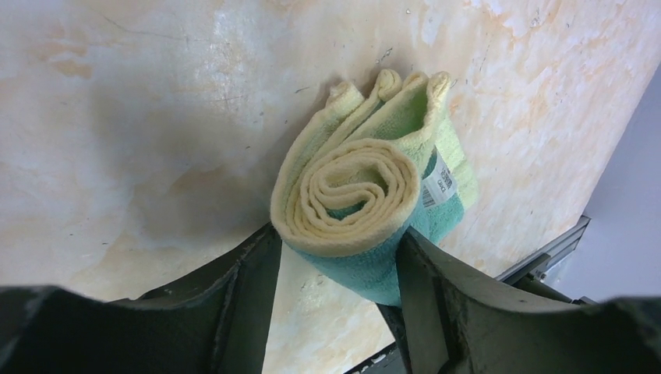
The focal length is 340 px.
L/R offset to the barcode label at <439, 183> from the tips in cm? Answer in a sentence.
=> The side-to-side move that centers the gripper on the barcode label at <439, 183> is 5.0 centimetres right.
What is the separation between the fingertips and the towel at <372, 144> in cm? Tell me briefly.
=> Distance from the fingertips to the towel at <372, 144>: 4.4 centimetres.
